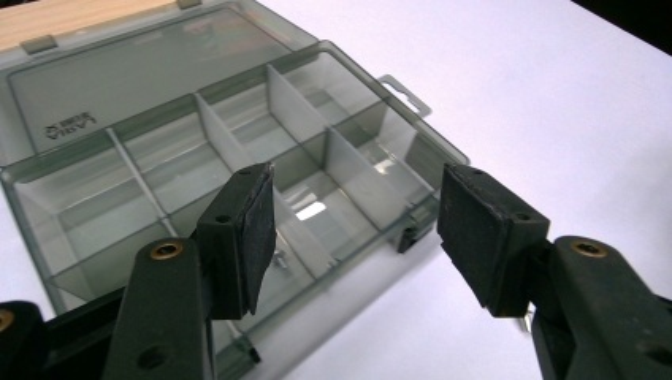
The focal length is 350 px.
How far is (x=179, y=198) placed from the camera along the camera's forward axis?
20.1cm

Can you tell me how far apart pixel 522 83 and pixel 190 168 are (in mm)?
279

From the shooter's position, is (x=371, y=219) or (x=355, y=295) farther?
(x=371, y=219)

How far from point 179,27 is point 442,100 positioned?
220 mm

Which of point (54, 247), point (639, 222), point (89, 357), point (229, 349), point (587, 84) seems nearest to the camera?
point (89, 357)

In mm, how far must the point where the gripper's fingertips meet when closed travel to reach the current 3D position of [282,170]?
88

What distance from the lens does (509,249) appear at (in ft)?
0.248

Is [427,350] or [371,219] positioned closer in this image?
[427,350]

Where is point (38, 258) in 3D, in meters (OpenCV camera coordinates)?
(-0.121, 0.028, 0.138)

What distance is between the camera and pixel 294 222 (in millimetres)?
161

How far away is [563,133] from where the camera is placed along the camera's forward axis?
10.65 inches

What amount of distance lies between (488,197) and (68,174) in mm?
208

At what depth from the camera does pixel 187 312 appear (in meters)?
0.056

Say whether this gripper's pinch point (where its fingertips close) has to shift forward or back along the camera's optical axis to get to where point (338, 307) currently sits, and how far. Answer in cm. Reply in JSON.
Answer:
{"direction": "forward", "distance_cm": 6.7}

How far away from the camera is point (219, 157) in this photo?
8.64 inches

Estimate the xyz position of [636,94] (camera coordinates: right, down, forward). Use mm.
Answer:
(272, -87, 310)

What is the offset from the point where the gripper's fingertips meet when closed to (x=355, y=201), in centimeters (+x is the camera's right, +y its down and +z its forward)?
(0.2, 0.5, 9.8)

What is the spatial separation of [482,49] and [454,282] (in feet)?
0.764

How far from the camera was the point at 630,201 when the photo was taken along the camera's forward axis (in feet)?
0.790

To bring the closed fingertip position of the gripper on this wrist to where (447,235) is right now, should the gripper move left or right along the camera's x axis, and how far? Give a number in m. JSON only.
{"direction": "right", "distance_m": 0.023}

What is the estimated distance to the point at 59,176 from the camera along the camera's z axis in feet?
0.588

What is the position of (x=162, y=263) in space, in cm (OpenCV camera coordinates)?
(-3.4, 1.4, 6.7)

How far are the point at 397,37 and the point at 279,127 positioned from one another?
0.506 feet

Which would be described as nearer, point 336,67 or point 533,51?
point 336,67

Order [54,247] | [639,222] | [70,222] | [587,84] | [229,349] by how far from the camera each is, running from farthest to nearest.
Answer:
[587,84]
[639,222]
[70,222]
[54,247]
[229,349]

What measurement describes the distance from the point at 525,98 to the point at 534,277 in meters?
0.261

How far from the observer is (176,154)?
0.710ft
